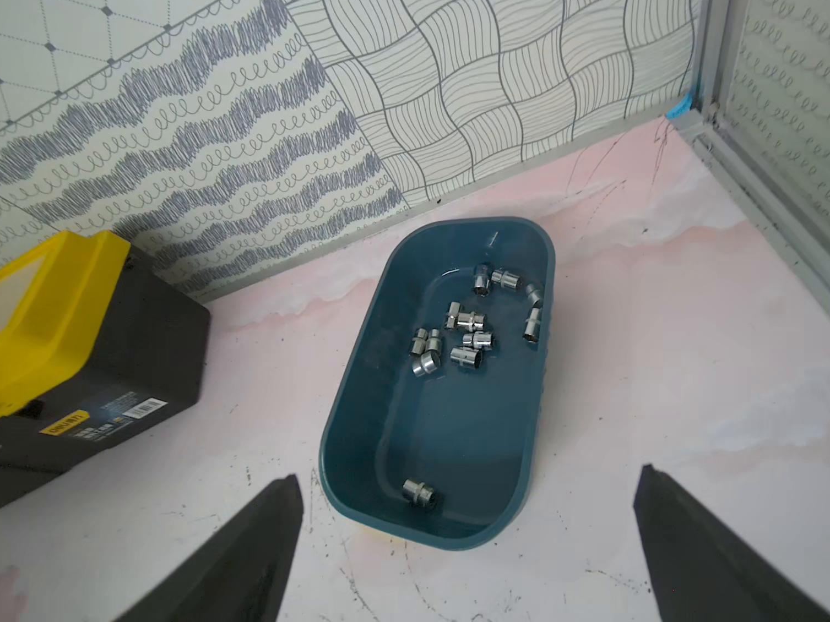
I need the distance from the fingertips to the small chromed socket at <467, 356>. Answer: 248 mm in a straight line.
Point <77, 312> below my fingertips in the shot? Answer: No.
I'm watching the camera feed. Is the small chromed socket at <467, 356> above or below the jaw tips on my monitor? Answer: The small chromed socket at <467, 356> appears above the jaw tips in the photo.
